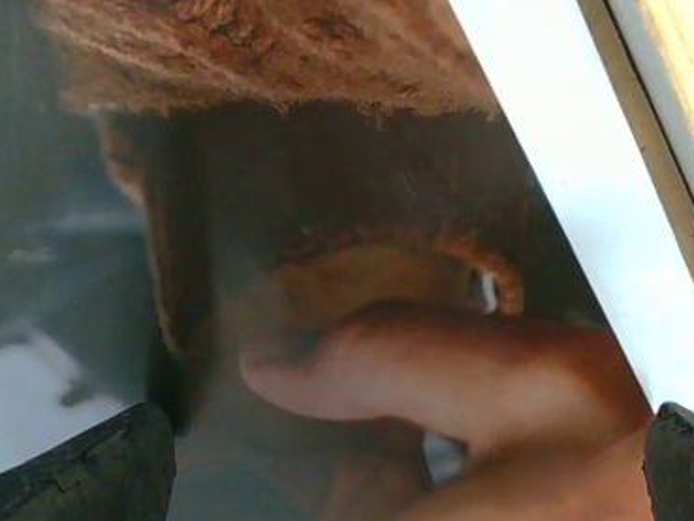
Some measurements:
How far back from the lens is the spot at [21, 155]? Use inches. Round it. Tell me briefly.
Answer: The distance between the lens and the spot at [21, 155] is 5 inches.
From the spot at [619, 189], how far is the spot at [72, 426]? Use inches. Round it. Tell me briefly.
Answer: The spot at [619, 189] and the spot at [72, 426] sit about 4 inches from each other.
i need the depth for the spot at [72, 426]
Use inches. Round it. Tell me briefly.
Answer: The spot at [72, 426] sits 6 inches from the camera.
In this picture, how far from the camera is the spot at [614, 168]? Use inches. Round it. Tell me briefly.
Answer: Seen from the camera, the spot at [614, 168] lies at a depth of 5 inches.
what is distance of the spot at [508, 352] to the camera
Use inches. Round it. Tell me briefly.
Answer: From the viewpoint of this photo, the spot at [508, 352] is 5 inches away.
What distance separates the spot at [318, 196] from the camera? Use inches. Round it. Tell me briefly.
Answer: From the lens, the spot at [318, 196] is about 5 inches away.
